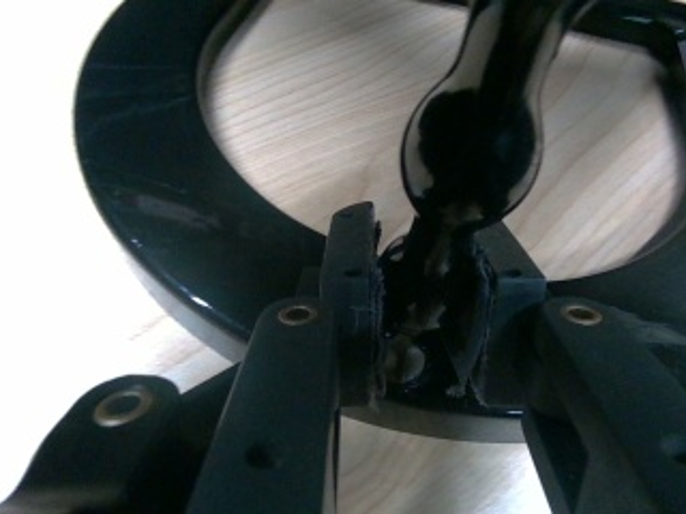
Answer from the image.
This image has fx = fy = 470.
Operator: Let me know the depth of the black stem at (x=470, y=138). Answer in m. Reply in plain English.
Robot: 0.065 meters.
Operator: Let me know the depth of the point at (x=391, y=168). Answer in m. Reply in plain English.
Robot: 0.165 meters.
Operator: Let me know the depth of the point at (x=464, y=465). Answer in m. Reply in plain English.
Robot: 0.103 meters.
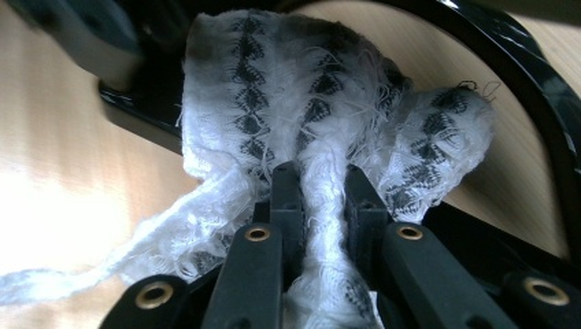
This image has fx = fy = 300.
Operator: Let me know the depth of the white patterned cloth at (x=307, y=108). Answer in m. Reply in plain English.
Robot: 0.100 meters.
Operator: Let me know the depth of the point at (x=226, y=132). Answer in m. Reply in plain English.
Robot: 0.098 meters.
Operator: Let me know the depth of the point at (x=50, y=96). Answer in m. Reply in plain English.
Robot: 0.116 meters.
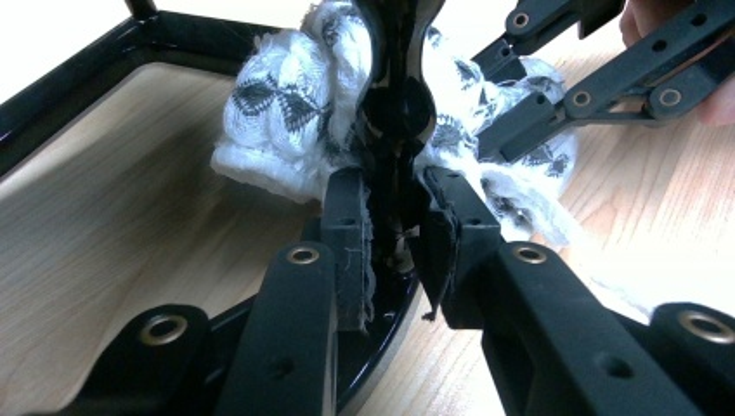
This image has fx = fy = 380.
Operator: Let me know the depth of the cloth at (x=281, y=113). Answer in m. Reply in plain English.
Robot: 0.107 meters.
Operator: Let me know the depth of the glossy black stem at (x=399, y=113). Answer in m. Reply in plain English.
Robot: 0.083 meters.
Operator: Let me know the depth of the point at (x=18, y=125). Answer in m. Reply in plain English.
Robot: 0.185 meters.
